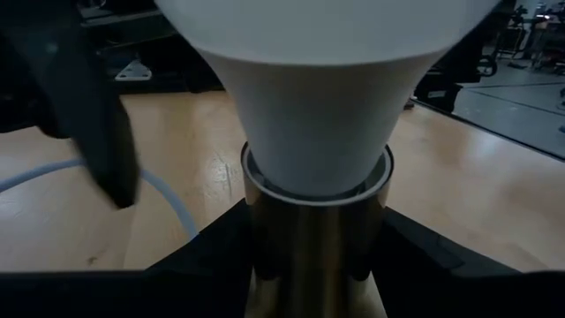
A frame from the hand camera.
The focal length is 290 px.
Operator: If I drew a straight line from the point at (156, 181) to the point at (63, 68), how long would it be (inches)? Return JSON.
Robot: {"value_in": 5.9}
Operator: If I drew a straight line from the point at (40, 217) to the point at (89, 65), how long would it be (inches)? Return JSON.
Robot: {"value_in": 6.0}
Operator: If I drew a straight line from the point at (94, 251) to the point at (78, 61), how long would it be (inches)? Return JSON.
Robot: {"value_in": 4.6}
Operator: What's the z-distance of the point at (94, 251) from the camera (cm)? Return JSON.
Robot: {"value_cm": 15.0}
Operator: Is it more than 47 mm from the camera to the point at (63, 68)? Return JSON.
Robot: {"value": true}
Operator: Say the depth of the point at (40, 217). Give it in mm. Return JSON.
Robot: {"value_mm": 171}
